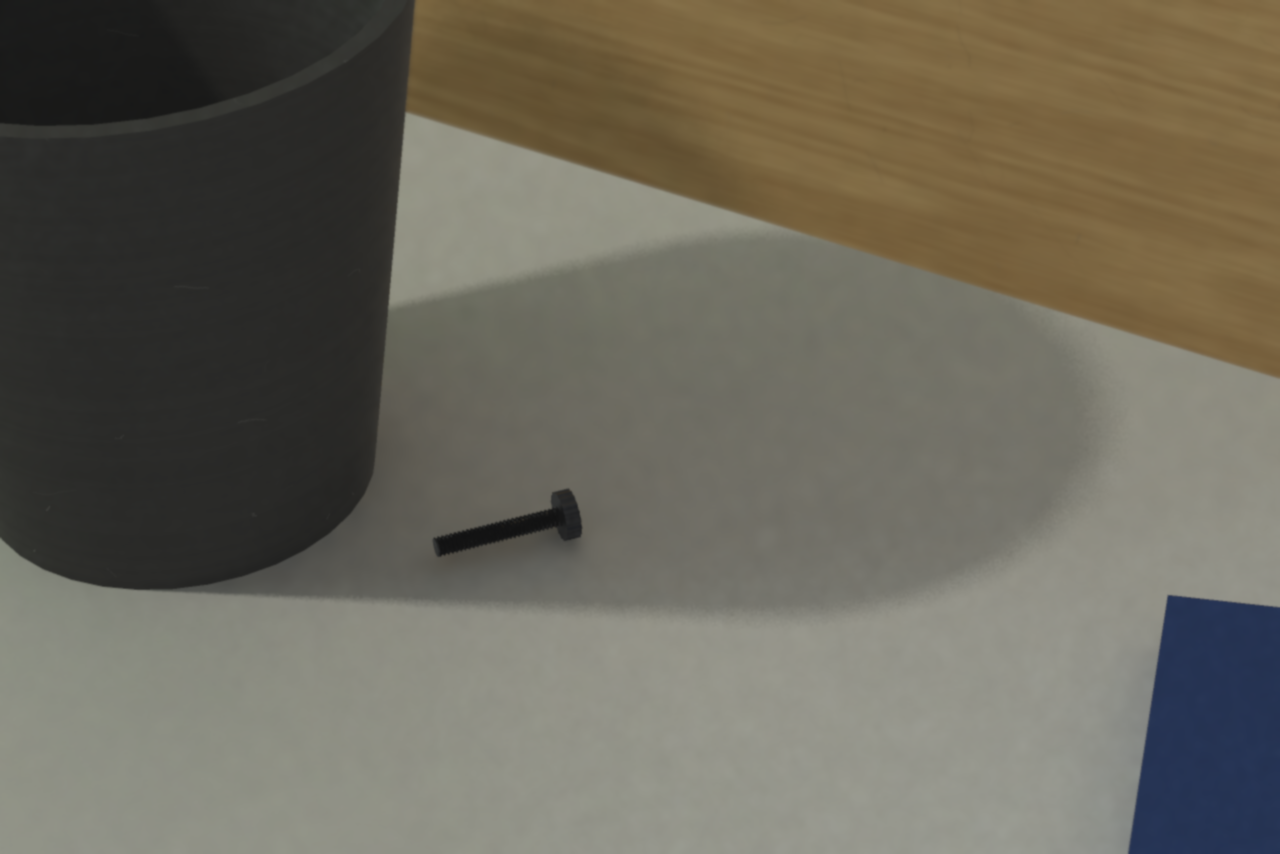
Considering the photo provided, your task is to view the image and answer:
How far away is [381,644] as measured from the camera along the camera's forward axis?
0.453m

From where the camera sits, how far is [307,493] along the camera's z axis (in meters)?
0.464

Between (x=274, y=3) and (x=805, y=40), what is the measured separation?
14.83 inches

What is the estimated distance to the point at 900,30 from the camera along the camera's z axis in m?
0.822

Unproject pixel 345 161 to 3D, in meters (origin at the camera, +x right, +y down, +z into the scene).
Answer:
(-0.038, -0.034, 0.431)

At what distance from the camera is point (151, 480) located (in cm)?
44.9

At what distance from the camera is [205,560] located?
46.2cm

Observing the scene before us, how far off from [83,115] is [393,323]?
60 mm

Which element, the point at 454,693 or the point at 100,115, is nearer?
the point at 454,693

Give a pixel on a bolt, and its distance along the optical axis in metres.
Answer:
[518,526], 0.466 metres

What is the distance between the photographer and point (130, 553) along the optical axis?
460 millimetres

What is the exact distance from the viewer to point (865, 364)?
0.503 meters

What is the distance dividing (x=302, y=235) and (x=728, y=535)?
7.9 cm

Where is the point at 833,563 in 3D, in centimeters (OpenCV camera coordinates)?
(2.7, 1.9, 46.4)

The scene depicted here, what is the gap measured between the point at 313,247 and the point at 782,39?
0.423 metres

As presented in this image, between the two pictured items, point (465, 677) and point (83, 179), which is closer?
point (83, 179)

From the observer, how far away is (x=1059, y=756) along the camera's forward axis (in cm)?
43.0

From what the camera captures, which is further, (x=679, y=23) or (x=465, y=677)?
(x=679, y=23)
